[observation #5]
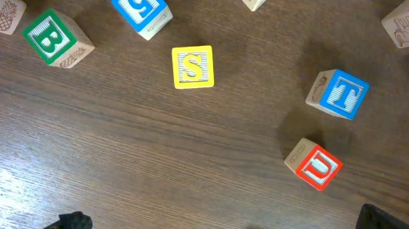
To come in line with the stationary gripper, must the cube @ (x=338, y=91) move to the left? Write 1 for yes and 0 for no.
1

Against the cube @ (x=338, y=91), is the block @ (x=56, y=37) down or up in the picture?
up

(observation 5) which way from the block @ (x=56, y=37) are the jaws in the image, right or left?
right

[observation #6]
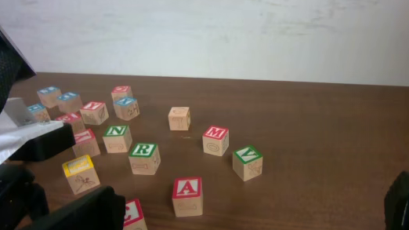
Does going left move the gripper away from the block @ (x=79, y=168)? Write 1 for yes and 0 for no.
0

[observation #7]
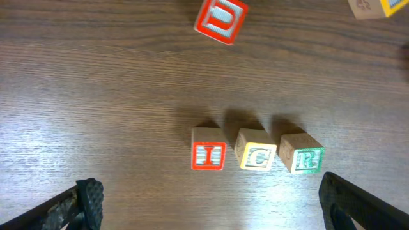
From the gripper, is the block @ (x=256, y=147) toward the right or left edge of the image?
right

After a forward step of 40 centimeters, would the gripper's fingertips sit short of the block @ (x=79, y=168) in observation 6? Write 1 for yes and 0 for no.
0

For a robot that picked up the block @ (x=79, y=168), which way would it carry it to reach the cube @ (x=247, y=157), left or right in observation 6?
right

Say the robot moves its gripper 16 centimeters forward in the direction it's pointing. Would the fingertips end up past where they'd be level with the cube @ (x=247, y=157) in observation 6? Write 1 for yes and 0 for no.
0

